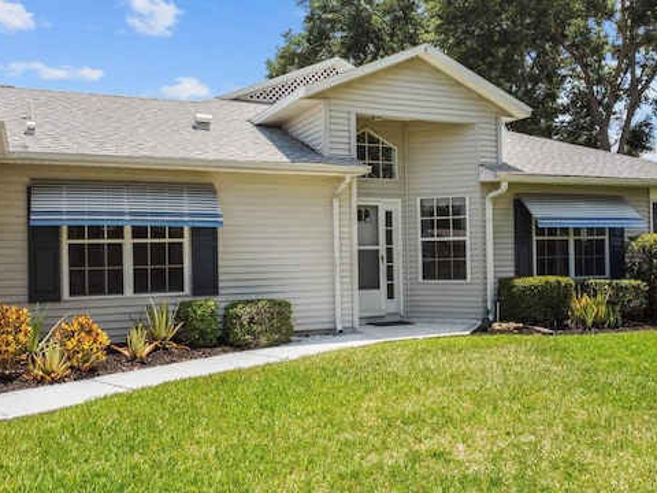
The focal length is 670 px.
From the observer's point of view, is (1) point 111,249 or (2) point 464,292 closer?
(1) point 111,249

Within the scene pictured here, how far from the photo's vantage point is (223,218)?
10.3 meters

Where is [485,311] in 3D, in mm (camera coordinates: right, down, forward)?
(2867, 1189, 12102)

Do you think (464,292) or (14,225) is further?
(464,292)

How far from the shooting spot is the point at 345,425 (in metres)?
5.60

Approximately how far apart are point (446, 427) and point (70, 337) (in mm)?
4953

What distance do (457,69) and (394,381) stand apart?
6.73 meters

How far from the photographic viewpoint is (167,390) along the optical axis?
6.87 meters

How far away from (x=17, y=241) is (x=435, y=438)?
6.65 metres

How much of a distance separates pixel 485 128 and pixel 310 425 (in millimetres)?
8315

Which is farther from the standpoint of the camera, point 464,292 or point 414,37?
point 414,37

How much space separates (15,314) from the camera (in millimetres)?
7831

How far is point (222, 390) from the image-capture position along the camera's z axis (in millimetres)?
6796

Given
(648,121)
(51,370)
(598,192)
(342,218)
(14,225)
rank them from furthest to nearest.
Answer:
1. (648,121)
2. (598,192)
3. (342,218)
4. (14,225)
5. (51,370)

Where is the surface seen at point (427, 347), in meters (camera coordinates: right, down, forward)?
(1.37, 1.39, 9.16)

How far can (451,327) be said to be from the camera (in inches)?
455

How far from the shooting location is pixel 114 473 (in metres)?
4.55

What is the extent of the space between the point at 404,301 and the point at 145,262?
5045mm

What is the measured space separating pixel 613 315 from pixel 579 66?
17.4 m

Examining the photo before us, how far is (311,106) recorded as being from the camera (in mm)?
11666

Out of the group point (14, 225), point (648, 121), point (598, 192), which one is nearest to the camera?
point (14, 225)

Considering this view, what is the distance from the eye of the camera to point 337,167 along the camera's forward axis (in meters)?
10.6

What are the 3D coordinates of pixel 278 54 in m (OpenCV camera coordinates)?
(-2.23, -8.60, 29.79)
